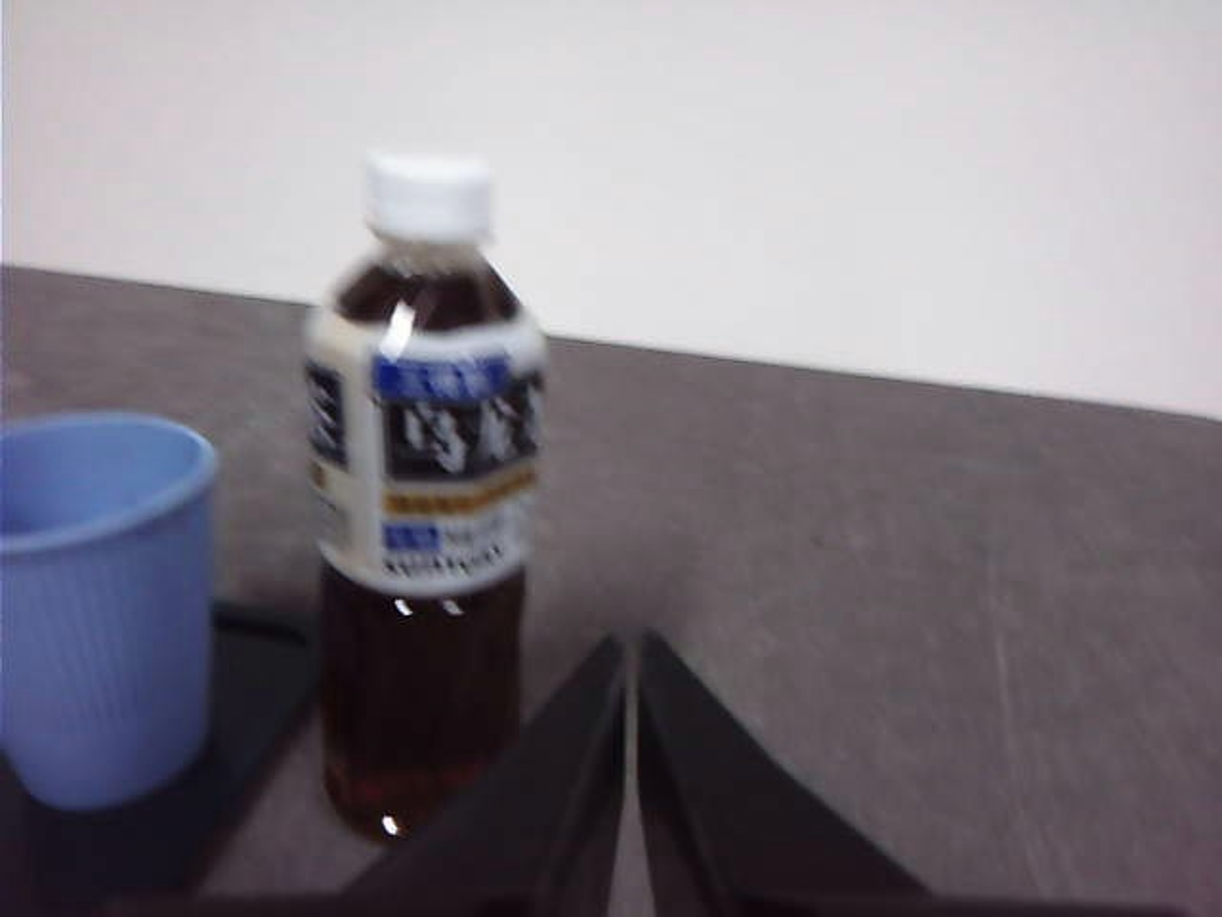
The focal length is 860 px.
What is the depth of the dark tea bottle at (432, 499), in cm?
22.3
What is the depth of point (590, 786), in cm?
8.8
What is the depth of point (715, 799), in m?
0.08
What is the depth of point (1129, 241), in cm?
65.1
